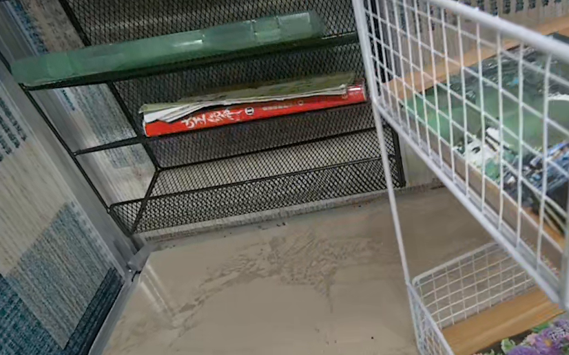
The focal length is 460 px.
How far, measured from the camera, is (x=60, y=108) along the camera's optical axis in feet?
2.058

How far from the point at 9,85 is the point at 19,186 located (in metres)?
0.108

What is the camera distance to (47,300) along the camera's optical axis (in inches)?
23.16

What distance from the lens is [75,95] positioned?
633 millimetres

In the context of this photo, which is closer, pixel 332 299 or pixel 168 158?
pixel 332 299

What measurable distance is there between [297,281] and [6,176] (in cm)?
32.6

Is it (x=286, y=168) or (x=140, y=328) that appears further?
(x=286, y=168)

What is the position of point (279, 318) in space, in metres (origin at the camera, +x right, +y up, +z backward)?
(-0.002, -0.146, -0.514)

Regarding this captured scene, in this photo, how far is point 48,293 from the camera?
0.593 meters

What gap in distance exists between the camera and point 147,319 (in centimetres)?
59.2

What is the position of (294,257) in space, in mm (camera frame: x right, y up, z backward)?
(16, -95, -589)

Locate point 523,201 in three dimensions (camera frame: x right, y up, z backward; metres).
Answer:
(0.091, -0.008, -0.162)

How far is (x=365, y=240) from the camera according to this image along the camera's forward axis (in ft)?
1.877

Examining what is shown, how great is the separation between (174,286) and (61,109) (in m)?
0.241

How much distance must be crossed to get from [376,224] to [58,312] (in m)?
0.385

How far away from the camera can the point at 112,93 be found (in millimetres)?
619

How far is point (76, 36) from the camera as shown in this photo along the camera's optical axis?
61.8 centimetres

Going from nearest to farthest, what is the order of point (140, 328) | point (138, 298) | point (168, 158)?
1. point (140, 328)
2. point (138, 298)
3. point (168, 158)

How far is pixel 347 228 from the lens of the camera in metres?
0.601

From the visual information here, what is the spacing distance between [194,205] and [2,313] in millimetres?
239

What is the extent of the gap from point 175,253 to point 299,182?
0.645 feet

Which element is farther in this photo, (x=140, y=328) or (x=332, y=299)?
(x=140, y=328)

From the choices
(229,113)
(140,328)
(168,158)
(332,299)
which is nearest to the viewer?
(229,113)
